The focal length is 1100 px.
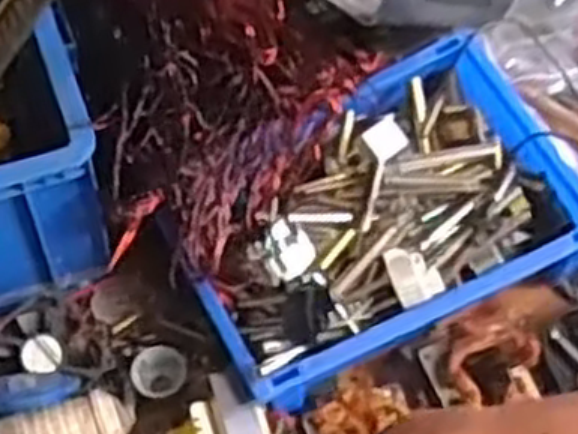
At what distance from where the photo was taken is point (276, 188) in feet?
2.858

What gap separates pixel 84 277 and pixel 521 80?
1.432 ft

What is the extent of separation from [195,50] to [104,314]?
0.789 feet

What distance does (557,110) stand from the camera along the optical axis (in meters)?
1.000

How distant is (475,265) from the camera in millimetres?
866

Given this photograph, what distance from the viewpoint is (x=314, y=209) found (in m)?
0.867

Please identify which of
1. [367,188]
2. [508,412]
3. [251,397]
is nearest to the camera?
[508,412]

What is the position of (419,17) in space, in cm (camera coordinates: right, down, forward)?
(11.0, -16.9, 93.1)

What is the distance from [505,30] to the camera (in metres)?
1.026

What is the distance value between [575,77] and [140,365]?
0.478m

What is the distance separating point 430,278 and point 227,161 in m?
0.179

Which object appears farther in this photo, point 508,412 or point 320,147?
point 320,147

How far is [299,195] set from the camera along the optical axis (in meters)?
0.875

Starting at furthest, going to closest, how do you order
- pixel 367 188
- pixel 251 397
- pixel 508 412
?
1. pixel 367 188
2. pixel 251 397
3. pixel 508 412

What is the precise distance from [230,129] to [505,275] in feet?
0.798

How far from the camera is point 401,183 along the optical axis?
873 millimetres

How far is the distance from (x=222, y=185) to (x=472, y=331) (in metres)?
0.222

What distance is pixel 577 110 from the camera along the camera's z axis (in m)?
1.004

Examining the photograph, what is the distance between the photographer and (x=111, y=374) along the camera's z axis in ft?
2.815

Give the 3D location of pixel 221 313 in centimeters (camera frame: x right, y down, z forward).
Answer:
(-5.0, 7.2, 82.0)

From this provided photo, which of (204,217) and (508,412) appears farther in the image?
(204,217)

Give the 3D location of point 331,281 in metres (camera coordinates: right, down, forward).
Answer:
(0.032, 0.049, 0.841)

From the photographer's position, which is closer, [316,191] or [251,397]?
[251,397]
